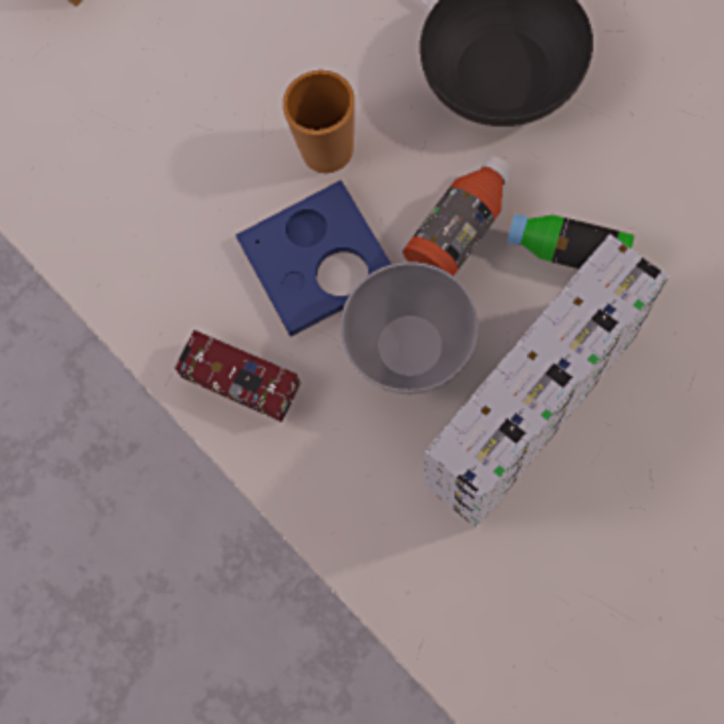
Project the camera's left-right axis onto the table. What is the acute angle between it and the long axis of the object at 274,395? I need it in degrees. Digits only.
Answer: 25
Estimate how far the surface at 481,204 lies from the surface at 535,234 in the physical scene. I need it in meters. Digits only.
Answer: 0.060
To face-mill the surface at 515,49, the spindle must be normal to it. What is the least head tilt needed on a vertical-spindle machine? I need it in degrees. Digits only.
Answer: 0
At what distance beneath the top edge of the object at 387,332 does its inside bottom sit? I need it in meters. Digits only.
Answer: 0.059
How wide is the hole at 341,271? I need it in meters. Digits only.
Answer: 0.053
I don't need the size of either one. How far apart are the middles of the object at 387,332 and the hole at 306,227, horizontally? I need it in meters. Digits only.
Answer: 0.165
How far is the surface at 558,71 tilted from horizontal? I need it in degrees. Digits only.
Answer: 30
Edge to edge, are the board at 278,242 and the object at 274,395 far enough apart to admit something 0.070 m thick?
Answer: No
